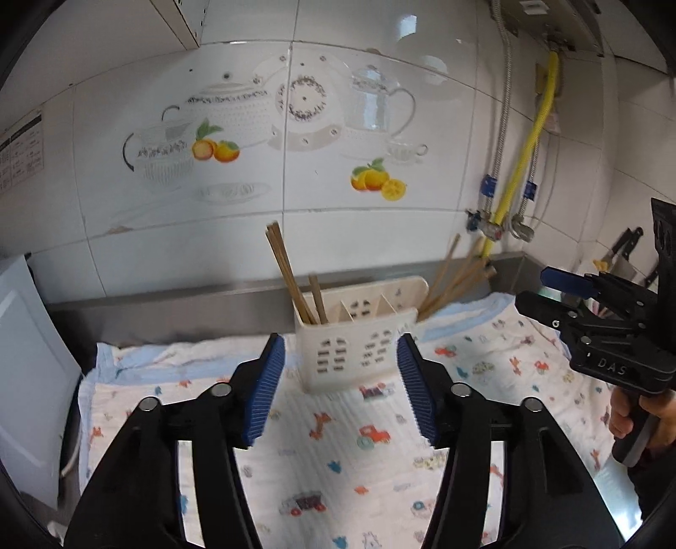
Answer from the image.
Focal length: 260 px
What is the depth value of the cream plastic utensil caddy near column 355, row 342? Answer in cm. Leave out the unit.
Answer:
31.5
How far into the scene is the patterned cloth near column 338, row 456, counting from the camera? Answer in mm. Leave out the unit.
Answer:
270
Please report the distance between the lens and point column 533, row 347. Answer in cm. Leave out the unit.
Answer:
44.3
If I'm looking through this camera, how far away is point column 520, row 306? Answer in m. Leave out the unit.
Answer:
0.153
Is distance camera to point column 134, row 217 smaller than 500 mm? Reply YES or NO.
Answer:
YES
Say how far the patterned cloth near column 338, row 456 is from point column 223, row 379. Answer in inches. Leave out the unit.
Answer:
8.2
